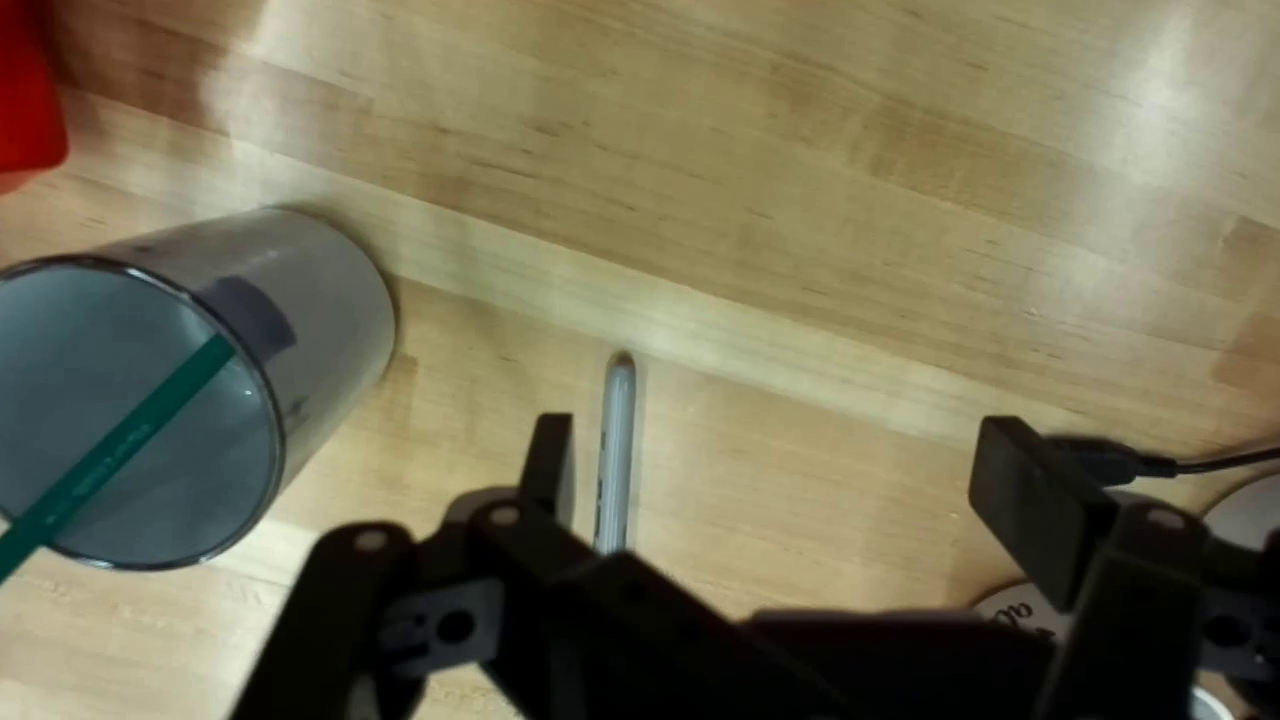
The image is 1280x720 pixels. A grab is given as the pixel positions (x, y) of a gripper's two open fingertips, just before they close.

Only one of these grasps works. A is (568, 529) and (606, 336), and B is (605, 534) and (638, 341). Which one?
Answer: B

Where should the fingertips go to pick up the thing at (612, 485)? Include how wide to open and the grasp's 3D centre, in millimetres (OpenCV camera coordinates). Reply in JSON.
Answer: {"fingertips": [[567, 440], [664, 443]], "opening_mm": 34, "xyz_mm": [-9, 29, 259]}

